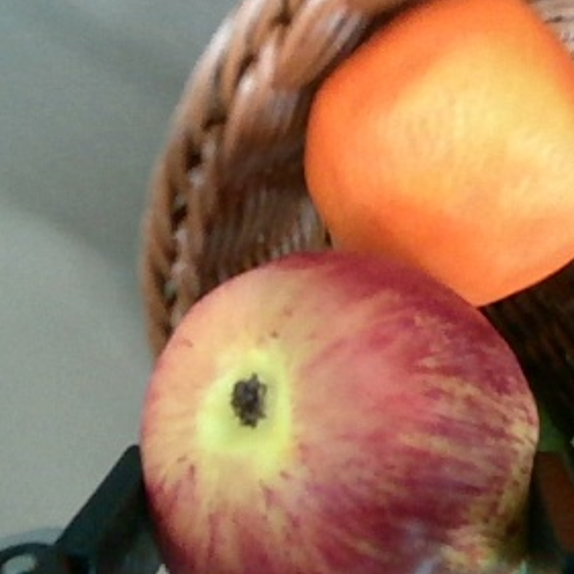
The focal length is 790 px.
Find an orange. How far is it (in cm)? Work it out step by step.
Position in the image: (466, 141)
Opposite edges: (375, 36), (541, 281)
Size in the image = √((541 − 375)² + (281 − 36)²) = 296 px
True size ≈ 6.7 cm
Depth = focal length × true size / size in the image = 790 × 6.7 / 296 = 17.9 cm
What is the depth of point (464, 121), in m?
0.164
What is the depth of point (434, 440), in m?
0.117
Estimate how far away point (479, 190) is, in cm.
16.7
